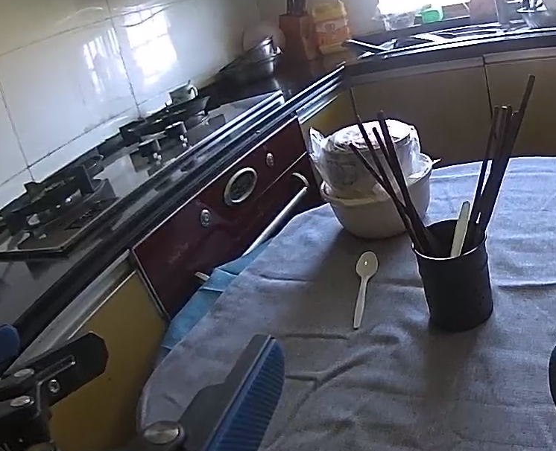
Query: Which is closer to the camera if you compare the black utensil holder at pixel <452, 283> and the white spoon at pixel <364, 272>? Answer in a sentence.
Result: The nearer to the camera, of the black utensil holder at pixel <452, 283> and the white spoon at pixel <364, 272>, is the black utensil holder.
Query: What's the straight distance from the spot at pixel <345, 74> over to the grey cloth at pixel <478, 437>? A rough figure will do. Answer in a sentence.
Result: A straight line from the spot at pixel <345, 74> to the grey cloth at pixel <478, 437> would be 121 cm long.
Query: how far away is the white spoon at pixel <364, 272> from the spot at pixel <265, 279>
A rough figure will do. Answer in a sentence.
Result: Going straight from the spot at pixel <265, 279> to the white spoon at pixel <364, 272> covers 17 cm.
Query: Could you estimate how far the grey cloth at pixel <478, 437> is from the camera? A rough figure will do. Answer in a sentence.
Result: The distance between the camera and the grey cloth at pixel <478, 437> comes out to 35 cm.
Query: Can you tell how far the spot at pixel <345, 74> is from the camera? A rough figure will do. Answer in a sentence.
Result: The camera is separated from the spot at pixel <345, 74> by 136 cm.
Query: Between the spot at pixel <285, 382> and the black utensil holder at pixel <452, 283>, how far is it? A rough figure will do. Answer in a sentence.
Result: The segment joining the black utensil holder at pixel <452, 283> and the spot at pixel <285, 382> has a length of 22 cm.
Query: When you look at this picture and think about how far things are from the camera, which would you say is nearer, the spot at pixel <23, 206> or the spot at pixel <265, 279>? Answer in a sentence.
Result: Between the spot at pixel <265, 279> and the spot at pixel <23, 206>, the nearer to the camera turns out to be the spot at pixel <265, 279>.
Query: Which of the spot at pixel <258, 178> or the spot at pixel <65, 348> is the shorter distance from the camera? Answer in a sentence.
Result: In this photo, of the spot at pixel <258, 178> and the spot at pixel <65, 348>, the one closer to the camera is the spot at pixel <65, 348>.
